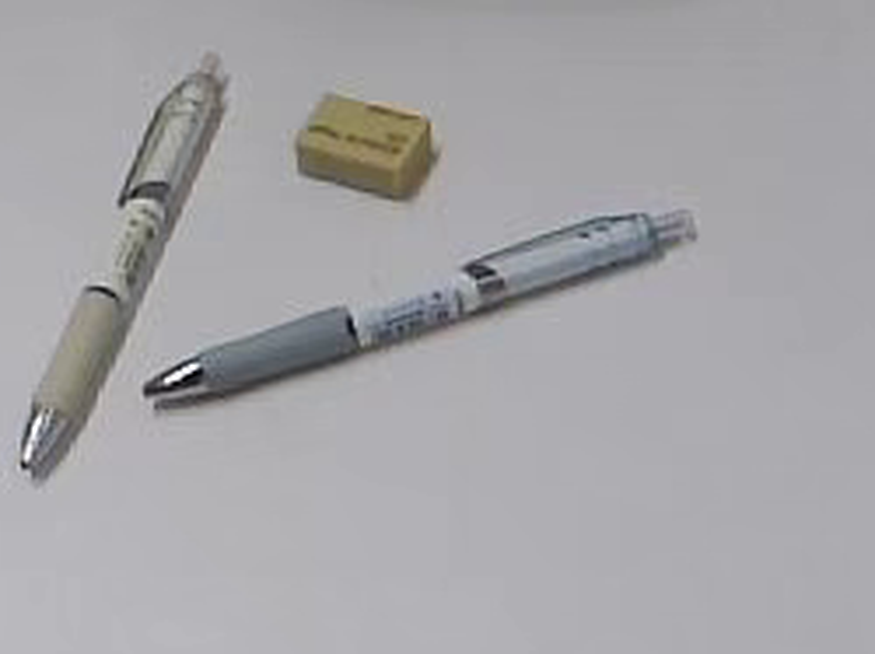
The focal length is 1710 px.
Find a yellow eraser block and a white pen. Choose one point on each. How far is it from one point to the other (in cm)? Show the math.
Yellow eraser block: pixel (362, 145), depth ≈ 44.9 cm
White pen: pixel (183, 124), depth ≈ 46.5 cm
Offset in the image plane ≈ 4.9 cm
Depth offset = 46.5 - 44.9 = 1.6 cm
Distance = √(offset in the image plane² + depth offset²) = √(4.9² + 1.6²) = 5.2 cm
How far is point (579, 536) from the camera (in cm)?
38.9
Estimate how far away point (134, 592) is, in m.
0.39
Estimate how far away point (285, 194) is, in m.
0.46
